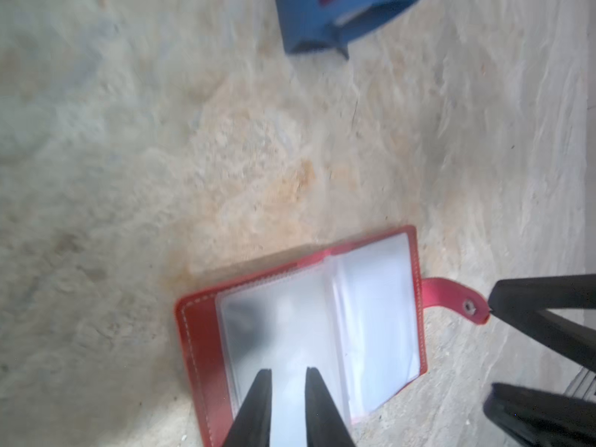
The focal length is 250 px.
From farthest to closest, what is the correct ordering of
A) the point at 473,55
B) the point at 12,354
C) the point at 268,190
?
the point at 473,55, the point at 268,190, the point at 12,354

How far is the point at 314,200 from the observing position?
13.5cm

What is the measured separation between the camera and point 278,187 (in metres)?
0.123

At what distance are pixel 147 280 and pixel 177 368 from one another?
1.43 inches

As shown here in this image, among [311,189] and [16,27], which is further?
[311,189]

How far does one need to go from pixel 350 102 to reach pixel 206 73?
8.1 cm

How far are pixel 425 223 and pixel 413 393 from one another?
0.389ft

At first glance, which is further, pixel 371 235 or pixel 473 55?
pixel 473 55

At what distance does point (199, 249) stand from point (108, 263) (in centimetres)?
3.1

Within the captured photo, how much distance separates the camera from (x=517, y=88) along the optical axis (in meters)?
0.275

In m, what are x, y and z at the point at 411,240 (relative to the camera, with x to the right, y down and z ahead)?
(0.079, 0.012, 0.178)

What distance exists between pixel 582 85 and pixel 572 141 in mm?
88

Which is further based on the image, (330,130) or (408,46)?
(408,46)

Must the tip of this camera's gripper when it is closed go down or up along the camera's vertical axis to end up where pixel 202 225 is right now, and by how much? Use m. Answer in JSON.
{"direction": "up", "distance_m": 0.054}

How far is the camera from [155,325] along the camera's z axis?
0.094m

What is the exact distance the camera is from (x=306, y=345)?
0.132 metres

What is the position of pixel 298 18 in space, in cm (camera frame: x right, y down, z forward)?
(0.0, -8.6, 11.7)

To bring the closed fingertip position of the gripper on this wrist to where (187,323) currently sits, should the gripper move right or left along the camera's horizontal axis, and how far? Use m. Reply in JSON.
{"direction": "left", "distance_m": 0.041}

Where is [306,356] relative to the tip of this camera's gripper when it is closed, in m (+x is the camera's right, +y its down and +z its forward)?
(0.009, 0.012, 0.040)

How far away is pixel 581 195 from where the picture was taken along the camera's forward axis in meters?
0.412

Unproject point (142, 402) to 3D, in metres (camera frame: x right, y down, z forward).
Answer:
(-0.060, 0.065, 0.091)

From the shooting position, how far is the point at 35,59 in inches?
3.05

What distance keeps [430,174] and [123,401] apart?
0.713ft

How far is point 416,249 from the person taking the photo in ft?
0.588

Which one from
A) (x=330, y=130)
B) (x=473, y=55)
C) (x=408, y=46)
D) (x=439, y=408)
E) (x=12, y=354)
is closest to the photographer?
(x=12, y=354)

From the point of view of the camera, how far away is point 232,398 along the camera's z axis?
0.108 m

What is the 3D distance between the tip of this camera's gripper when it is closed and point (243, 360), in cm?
3.0
